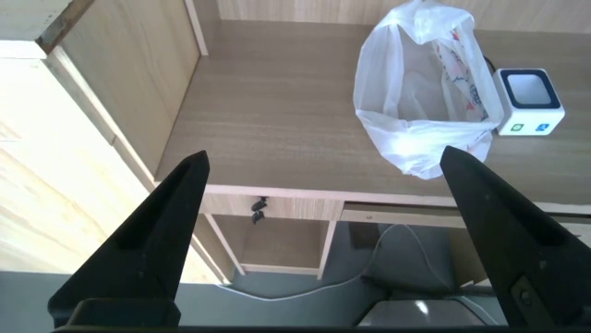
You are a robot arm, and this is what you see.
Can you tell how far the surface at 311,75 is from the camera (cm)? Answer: ~63.6 cm
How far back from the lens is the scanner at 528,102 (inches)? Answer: ~20.5 in
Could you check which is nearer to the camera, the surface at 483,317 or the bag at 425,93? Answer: The bag at 425,93
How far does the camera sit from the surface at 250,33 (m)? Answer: ~0.713 m
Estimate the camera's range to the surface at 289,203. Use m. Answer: ~0.551 m
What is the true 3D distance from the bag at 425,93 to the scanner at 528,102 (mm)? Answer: ~165 mm
